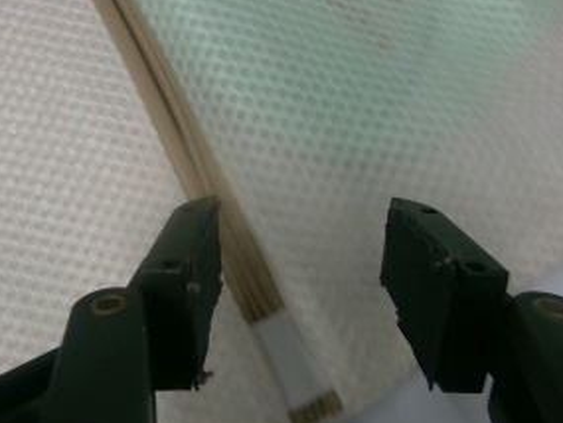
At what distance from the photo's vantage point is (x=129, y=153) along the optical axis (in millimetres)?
141

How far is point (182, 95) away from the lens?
0.14 m

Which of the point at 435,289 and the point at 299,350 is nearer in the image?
the point at 435,289

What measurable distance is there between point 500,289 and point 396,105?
0.302ft

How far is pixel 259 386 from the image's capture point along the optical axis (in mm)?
125

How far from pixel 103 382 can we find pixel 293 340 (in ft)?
0.27

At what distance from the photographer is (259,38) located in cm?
15.0

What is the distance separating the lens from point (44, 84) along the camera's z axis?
0.14m

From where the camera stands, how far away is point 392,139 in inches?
5.78

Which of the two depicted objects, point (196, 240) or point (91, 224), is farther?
point (91, 224)

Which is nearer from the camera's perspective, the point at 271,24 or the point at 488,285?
the point at 488,285

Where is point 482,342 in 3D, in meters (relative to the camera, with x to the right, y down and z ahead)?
(0.035, 0.023, 0.076)

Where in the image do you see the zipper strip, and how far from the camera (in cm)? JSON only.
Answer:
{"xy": [238, 263], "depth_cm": 12.4}

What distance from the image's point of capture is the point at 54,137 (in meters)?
0.14

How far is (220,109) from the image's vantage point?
0.463ft

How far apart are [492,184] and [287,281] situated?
0.248 feet

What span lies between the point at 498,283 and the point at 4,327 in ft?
0.41

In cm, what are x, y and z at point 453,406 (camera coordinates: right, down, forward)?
(5.1, 5.8, 13.0)
